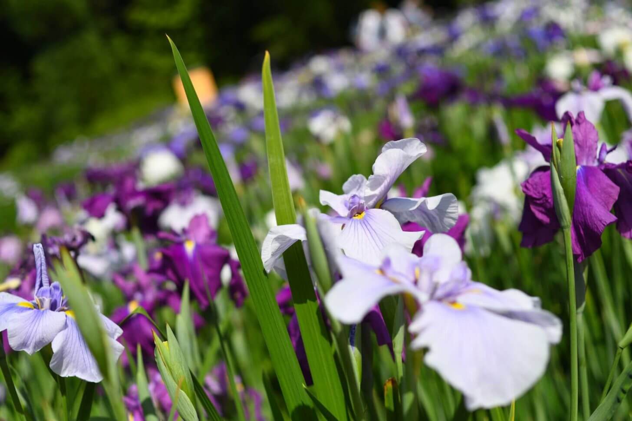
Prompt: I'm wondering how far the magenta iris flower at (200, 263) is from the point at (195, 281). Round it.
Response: About 2 centimetres.

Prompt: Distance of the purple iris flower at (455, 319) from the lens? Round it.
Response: About 50 centimetres.

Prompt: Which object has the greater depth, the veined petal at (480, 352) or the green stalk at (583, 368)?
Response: The green stalk.

